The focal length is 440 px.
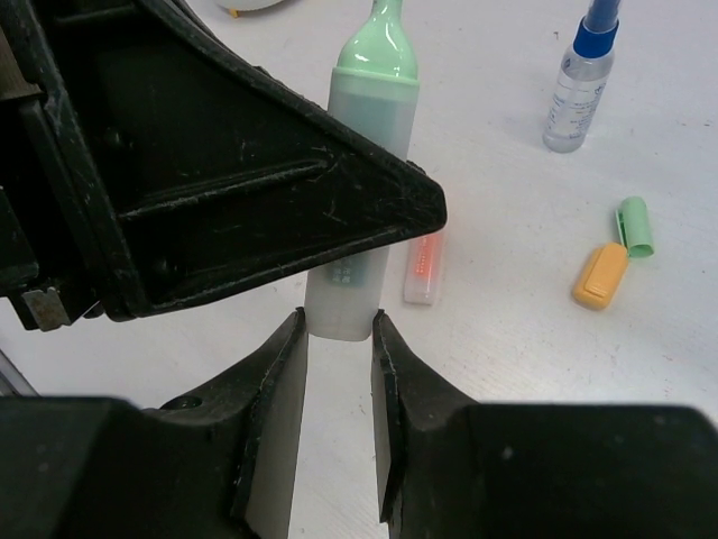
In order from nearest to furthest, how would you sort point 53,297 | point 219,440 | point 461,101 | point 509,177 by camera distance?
point 219,440
point 53,297
point 509,177
point 461,101

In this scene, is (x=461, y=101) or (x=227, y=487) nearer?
(x=227, y=487)

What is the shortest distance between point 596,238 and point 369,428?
215 millimetres

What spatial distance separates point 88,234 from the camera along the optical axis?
0.098 meters

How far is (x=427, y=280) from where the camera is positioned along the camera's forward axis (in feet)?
1.065

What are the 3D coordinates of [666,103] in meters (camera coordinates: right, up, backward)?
(0.248, 0.139, -0.351)

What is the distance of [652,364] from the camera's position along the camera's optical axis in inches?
11.10

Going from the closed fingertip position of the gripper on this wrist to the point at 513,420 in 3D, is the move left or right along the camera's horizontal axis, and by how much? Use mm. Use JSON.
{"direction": "right", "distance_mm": 18}

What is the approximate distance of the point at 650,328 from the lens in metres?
0.290

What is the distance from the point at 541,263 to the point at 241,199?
0.879ft

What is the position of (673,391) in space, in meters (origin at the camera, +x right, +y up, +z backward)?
(0.198, -0.073, -0.274)

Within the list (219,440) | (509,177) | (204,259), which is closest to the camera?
(219,440)

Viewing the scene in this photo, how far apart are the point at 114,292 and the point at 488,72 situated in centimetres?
39.5

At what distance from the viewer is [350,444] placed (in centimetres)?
30.3

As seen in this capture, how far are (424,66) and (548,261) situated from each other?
0.745 feet

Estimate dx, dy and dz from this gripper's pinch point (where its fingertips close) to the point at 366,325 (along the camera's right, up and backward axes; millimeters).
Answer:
(9, 1, 10)

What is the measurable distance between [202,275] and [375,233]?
4.7 centimetres

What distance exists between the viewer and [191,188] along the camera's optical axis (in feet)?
0.352

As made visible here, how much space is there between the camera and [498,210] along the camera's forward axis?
346 millimetres

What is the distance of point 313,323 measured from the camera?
0.139m

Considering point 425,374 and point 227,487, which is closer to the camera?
point 227,487

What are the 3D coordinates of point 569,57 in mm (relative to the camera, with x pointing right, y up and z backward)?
(138, 143, -286)

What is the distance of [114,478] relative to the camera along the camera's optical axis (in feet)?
0.133

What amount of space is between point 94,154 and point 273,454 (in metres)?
0.076

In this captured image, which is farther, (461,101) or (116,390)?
(461,101)

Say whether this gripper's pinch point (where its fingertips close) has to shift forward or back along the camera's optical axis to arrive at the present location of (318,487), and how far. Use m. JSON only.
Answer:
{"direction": "forward", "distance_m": 0.147}

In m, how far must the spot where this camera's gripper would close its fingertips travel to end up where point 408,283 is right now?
0.187
